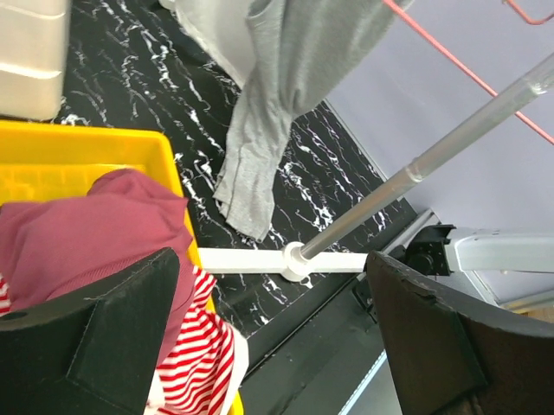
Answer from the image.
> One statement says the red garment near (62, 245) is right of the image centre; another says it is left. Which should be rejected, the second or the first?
the first
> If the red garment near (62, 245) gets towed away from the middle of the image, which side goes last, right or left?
right
